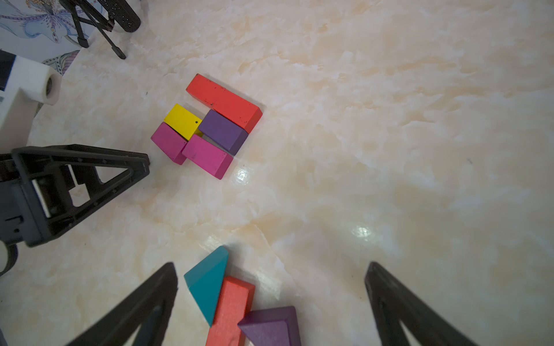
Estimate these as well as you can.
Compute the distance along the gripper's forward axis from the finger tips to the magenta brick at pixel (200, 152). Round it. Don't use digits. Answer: Fifteen centimetres.
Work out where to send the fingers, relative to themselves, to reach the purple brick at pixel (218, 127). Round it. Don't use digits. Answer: Left: seven centimetres, up: two centimetres, forward: seventeen centimetres.
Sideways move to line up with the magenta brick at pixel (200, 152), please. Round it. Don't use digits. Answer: Left: eight centimetres.
